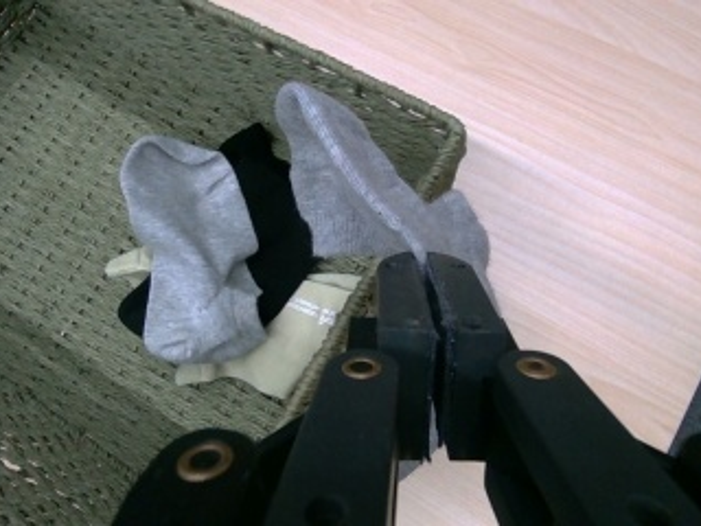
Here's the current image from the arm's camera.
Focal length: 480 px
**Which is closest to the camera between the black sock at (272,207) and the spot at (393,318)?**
The nearer one is the spot at (393,318).

